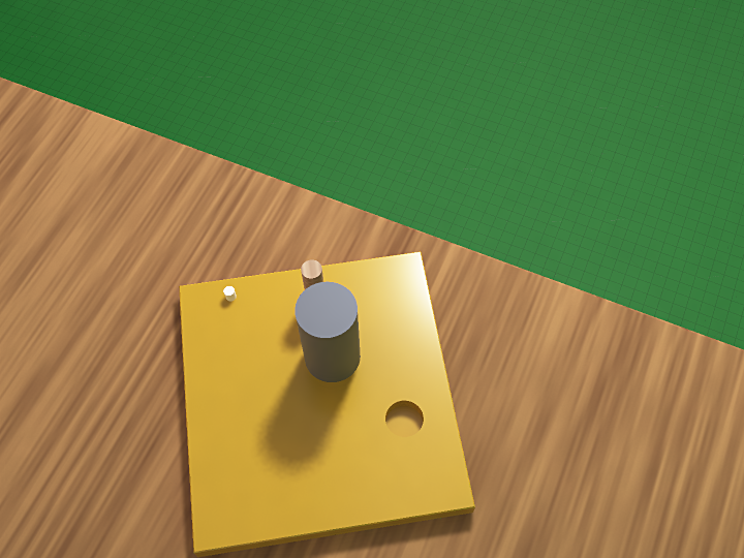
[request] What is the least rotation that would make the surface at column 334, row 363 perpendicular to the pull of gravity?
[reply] Roughly 90 deg
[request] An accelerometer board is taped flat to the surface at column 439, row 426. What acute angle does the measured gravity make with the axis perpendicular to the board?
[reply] Roughly 0 deg
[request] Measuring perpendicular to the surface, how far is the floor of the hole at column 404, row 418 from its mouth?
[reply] Roughly 0.008 m
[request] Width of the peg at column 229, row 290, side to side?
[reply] Roughly 0.005 m
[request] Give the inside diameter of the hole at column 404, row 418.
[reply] Roughly 0.019 m
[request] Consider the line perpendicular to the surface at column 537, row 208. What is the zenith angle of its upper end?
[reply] Roughly 0 deg
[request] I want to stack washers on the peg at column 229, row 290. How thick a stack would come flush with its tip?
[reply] Roughly 0.007 m
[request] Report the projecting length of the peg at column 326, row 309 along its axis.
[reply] Roughly 0.054 m
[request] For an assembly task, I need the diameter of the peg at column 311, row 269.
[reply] Roughly 0.010 m
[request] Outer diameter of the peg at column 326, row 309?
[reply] Roughly 0.028 m
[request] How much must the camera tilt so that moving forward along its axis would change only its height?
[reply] Roughly 28 deg
